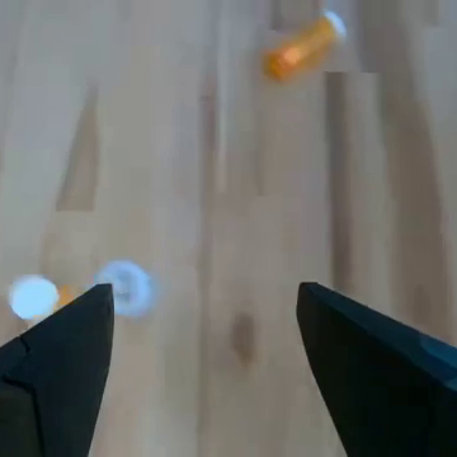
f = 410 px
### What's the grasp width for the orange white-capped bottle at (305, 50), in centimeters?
Best guess: 3.1 centimeters.

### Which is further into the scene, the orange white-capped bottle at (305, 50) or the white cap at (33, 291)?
That's the orange white-capped bottle.

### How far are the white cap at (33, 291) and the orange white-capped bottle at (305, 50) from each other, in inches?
That's roughly 11.0 inches.

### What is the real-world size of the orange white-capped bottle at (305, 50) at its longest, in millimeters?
Maybe 70 millimeters.

